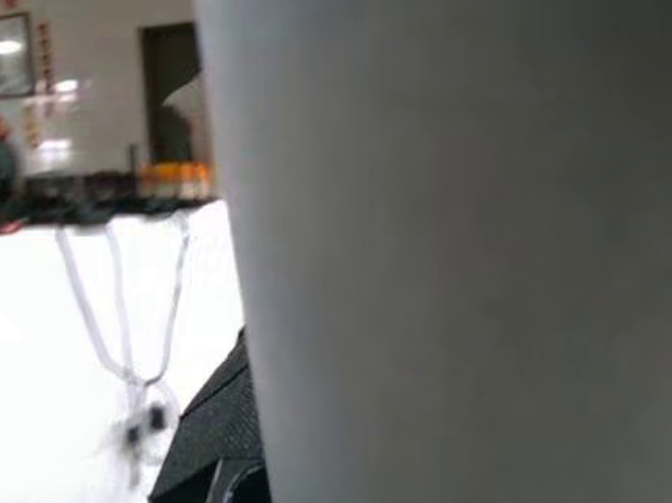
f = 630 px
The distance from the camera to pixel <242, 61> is 5 cm.
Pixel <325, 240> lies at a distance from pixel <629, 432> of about 3 cm.
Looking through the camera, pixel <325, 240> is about 5 cm away.
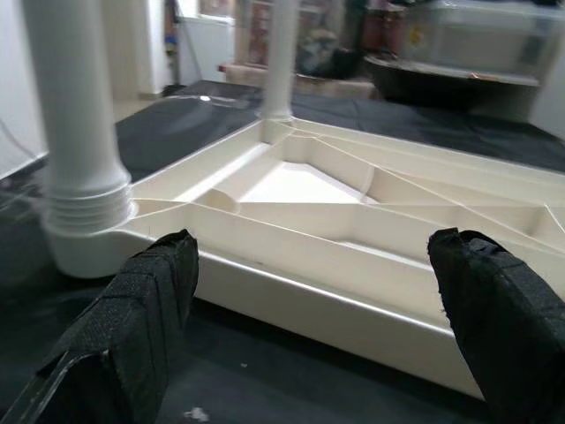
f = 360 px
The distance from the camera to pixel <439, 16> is 81 cm.
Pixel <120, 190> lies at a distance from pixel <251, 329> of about 11 cm.
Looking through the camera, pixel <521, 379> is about 7 cm away.
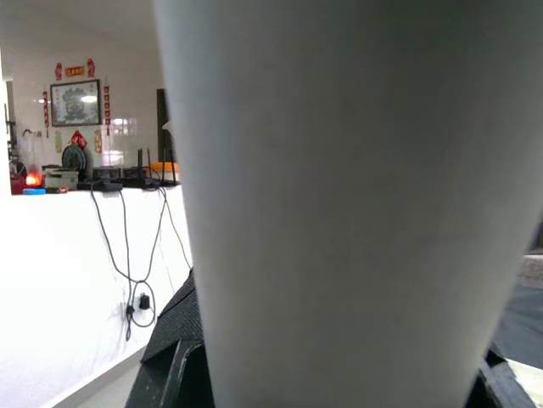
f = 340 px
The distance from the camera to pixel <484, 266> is 5 cm.
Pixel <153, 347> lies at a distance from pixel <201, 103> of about 5 cm.
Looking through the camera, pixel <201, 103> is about 5 cm away.
